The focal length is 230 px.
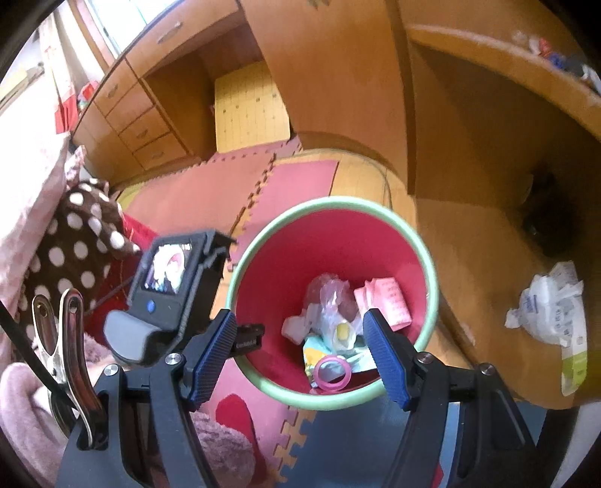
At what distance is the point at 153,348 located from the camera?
0.12 meters

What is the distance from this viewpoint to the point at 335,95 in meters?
0.54

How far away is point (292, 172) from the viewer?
793mm

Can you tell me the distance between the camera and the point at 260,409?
401mm

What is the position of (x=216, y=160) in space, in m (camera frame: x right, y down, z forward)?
(-0.429, -0.468, 1.064)

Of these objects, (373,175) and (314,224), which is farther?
(373,175)

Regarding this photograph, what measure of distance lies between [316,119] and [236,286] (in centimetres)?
63.2

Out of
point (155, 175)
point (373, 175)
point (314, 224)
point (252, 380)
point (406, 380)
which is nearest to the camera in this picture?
point (406, 380)

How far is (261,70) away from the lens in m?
0.86

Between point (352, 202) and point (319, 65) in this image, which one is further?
point (319, 65)

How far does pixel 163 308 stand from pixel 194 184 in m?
1.02

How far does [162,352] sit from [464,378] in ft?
0.57

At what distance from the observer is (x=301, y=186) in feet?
2.40

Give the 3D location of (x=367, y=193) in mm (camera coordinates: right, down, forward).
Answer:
(192, -169, 630)

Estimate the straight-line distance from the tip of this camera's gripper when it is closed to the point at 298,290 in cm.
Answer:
28.2

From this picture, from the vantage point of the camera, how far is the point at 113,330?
0.13 m

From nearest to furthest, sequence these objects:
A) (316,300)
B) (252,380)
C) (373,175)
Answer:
(252,380) < (316,300) < (373,175)

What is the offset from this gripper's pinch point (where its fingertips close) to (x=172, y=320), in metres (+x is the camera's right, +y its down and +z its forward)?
(-0.094, 0.013, 0.014)

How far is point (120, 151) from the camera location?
1.13 metres

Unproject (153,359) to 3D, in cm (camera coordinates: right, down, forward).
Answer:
(-9.9, 7.2, 12.0)

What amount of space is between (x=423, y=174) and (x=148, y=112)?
1.22m

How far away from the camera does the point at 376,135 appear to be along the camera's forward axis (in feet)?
1.63

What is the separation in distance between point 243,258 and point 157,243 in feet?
0.41

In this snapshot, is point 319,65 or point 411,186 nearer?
point 411,186

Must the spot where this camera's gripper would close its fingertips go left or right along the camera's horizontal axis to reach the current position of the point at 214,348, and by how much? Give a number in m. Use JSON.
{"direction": "left", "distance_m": 0.037}

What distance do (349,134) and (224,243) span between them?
0.60 m

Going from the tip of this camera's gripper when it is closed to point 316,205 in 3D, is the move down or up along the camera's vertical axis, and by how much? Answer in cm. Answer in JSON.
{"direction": "up", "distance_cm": 9.9}
